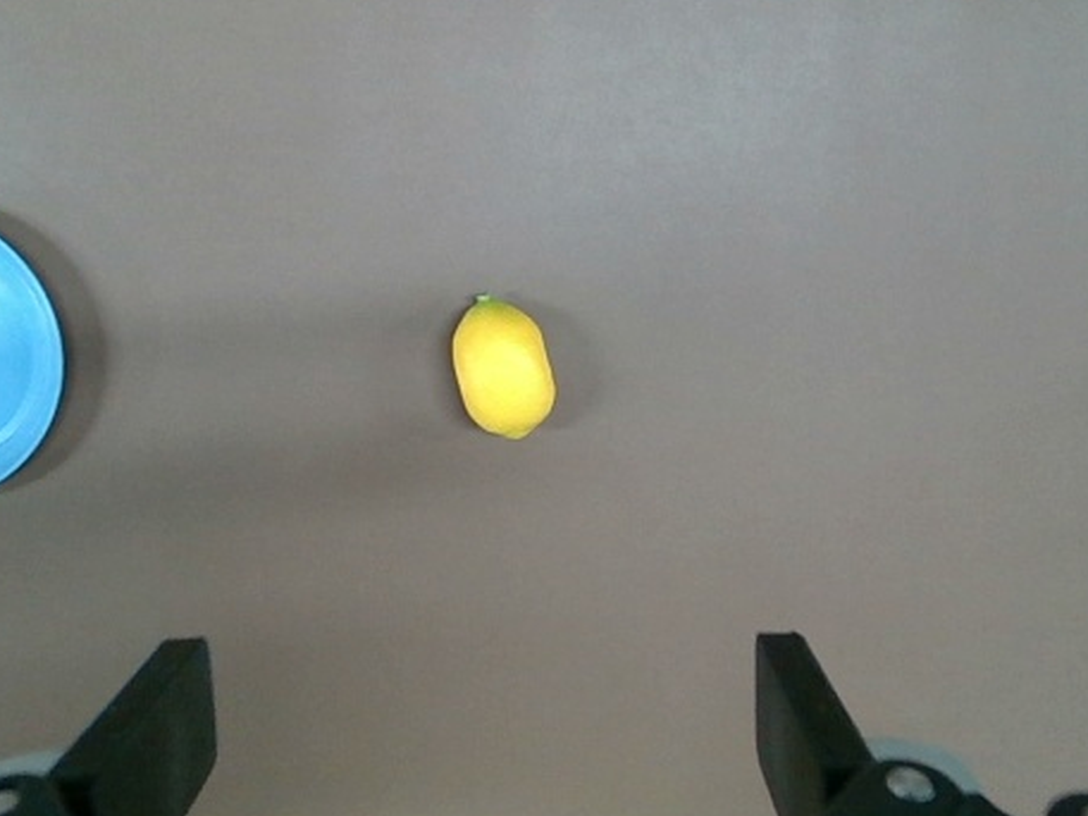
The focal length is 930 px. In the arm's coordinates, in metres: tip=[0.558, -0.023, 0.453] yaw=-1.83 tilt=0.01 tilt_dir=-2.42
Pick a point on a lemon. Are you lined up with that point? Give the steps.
Lemon: pixel (502, 366)
Spot straight below the gripper: (517, 329)
Gap right in the picture ≈ -0.010 m
Gap up in the picture ≈ -0.021 m
Picture right, in the arm's axes = (cos(yaw), sin(yaw)) = (cos(-1.83), sin(-1.83)) = (-0.256, -0.967)
Picture up, in the arm's axes = (-sin(yaw), cos(yaw)) = (0.967, -0.256)
Move = gap right × picture right + gap up × picture up = -0.010 × (-0.256, -0.967) + (-0.021) × (0.967, -0.256) = (-0.018, 0.015) m
New position = tip + move = (0.558, -0.023) + (-0.018, 0.015) = (0.540, -0.008) m
Distance to move = √((-0.018)² + 0.015²) = 0.023 m
Lined up (within 0.02 m)? 0.023 ≥ 0.02, so no
